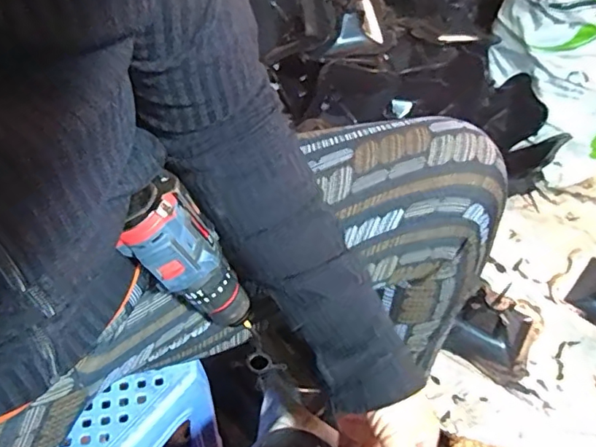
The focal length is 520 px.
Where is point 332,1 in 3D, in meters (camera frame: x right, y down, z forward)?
(0.057, -0.459, 1.158)

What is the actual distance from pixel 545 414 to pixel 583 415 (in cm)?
6.9

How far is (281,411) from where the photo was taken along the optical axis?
0.51m

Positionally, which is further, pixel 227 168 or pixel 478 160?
pixel 478 160

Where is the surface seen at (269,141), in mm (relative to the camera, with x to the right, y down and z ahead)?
(-25, -59, 393)

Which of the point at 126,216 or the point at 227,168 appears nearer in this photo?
the point at 126,216

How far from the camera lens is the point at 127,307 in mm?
384

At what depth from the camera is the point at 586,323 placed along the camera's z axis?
983mm

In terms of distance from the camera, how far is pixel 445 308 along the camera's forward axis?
53.5cm

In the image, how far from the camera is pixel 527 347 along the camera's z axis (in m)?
0.92

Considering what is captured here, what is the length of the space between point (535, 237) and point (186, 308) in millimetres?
909

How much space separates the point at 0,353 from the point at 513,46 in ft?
4.08

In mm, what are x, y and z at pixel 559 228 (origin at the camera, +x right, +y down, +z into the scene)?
(530, 19, 1191)

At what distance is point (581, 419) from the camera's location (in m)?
0.86

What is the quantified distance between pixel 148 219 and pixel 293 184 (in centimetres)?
11.3

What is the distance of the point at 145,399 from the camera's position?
0.49 m

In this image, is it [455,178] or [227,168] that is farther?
[455,178]

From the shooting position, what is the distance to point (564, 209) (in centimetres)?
123.0

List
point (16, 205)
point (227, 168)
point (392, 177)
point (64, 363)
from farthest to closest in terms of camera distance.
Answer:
point (392, 177), point (227, 168), point (64, 363), point (16, 205)

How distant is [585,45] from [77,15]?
1.17 m

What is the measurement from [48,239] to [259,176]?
0.19 m

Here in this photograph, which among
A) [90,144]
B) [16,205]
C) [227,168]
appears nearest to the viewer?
[16,205]

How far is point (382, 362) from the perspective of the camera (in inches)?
14.75
